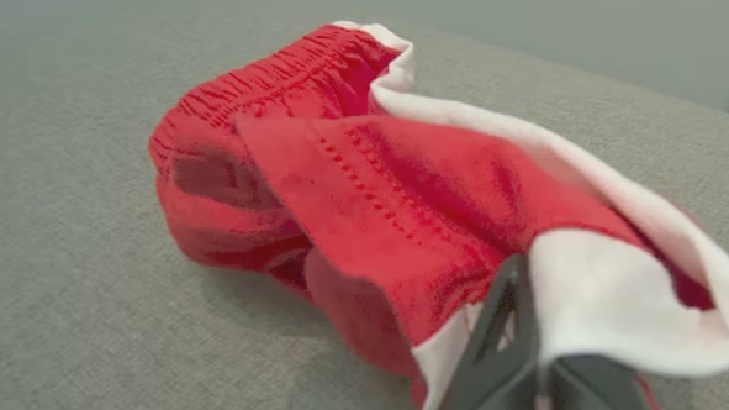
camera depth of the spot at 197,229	21 cm
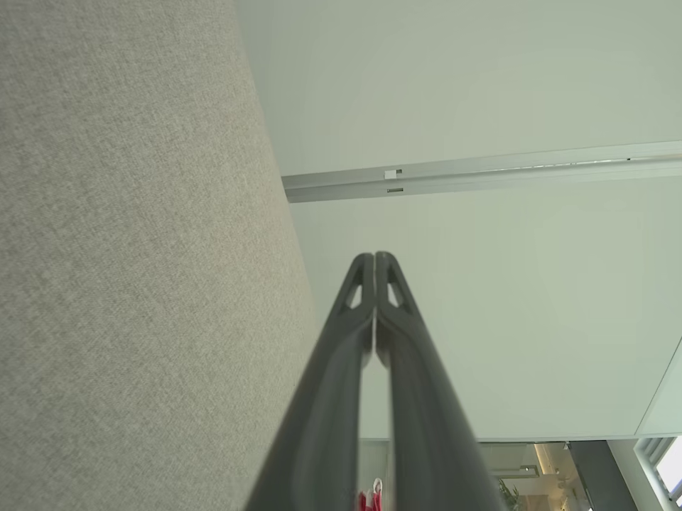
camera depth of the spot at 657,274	73 cm
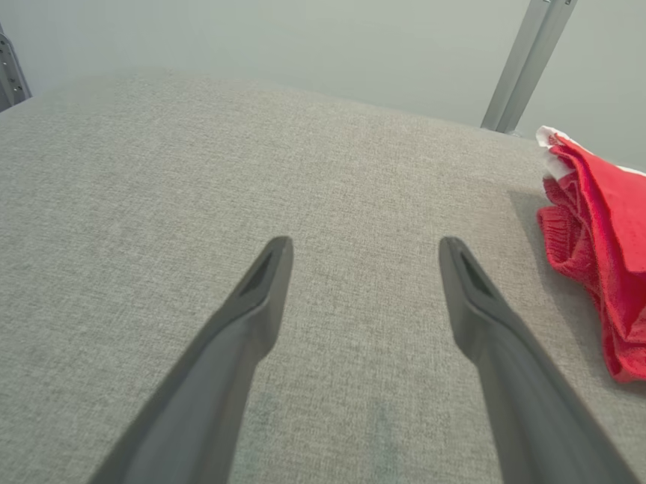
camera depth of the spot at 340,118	34 cm
